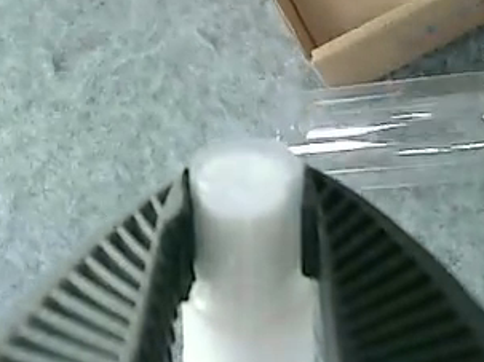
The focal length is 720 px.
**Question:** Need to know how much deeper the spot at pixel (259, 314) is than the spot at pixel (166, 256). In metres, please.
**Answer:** 0.024 metres.

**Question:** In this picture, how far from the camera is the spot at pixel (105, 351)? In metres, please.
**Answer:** 0.094 metres.

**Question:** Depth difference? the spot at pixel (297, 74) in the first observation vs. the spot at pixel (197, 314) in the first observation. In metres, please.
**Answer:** 0.207 metres.

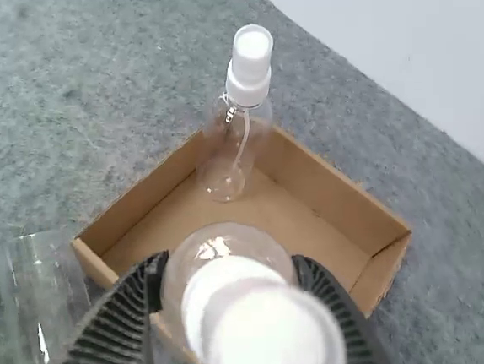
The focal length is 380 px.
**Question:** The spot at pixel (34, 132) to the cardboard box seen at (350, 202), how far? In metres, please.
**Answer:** 0.250 metres.

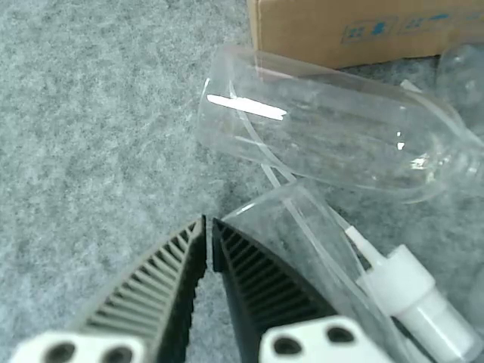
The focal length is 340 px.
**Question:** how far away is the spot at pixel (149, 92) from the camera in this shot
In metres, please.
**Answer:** 0.182 metres.

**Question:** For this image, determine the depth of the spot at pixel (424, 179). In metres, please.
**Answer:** 0.144 metres.

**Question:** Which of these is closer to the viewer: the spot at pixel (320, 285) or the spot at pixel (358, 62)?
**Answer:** The spot at pixel (320, 285).

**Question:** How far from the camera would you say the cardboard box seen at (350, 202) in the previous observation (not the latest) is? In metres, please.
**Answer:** 0.277 metres.

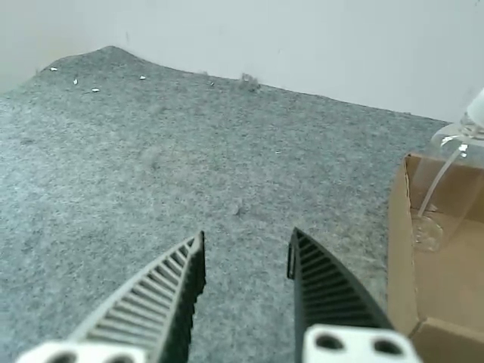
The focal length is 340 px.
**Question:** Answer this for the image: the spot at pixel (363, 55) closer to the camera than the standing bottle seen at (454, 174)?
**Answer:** No.

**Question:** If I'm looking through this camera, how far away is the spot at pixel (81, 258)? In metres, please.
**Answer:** 0.274 metres.

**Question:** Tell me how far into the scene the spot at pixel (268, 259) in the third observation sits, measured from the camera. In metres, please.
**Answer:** 0.110 metres.

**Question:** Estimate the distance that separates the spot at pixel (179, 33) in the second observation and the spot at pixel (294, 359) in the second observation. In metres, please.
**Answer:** 0.380 metres.

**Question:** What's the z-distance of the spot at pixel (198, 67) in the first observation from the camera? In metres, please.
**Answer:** 0.375 metres.

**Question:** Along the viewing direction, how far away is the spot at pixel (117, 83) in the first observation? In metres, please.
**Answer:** 0.393 metres.

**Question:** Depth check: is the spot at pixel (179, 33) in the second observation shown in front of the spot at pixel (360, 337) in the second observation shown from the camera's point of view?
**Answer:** No.

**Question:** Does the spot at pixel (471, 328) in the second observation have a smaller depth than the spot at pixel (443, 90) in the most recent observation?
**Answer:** Yes.

